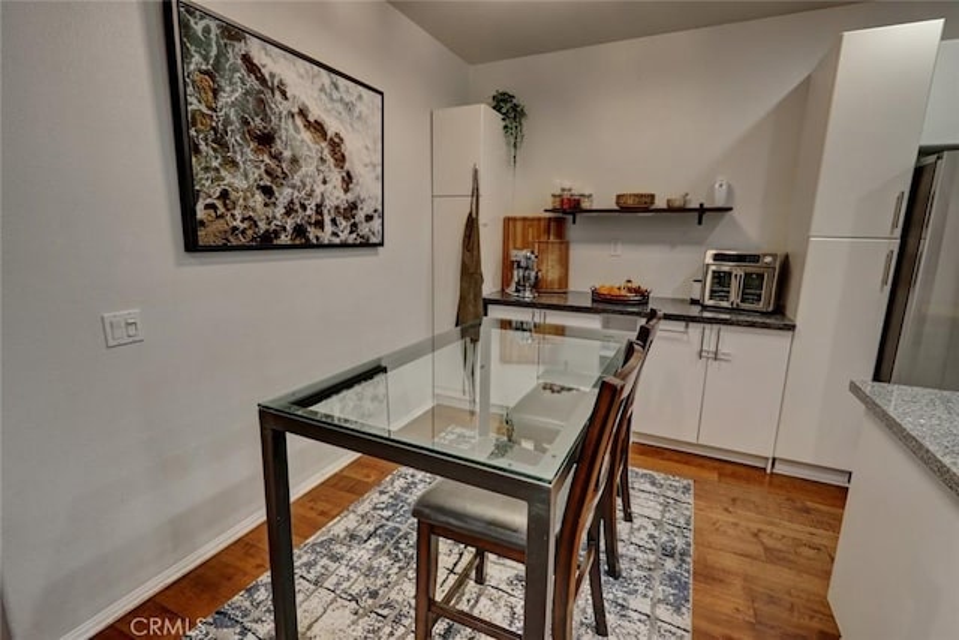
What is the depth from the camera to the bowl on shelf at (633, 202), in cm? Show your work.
Edges: (615, 201), (655, 201)
Real size parallel to the image plane ≈ 27.2 cm
Apparent size = 655 - 615 = 40 px
Focal length ≈ 440 px
Distance = focal length * real size / apparent size = 440 * 27.2 / 40 = 299.2 cm
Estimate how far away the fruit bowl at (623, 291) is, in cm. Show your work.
Edges: (590, 290), (650, 293)
Real size parallel to the image plane ≈ 40.0 cm
Apparent size = sqrt((650 - 590)^2 + (293 - 290)^2) = 60 px
Distance = focal length * real size / apparent size = 440 * 40.0 / 60 = 293.3 cm
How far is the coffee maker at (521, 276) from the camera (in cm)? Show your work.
Edges: (526, 249), (521, 298)
Real size parallel to the image plane ≈ 36.3 cm
Apparent size = sqrt((526 - 521)^2 + (298 - 249)^2) = 49 px
Distance = focal length * real size / apparent size = 440 * 36.3 / 49 = 326.0 cm
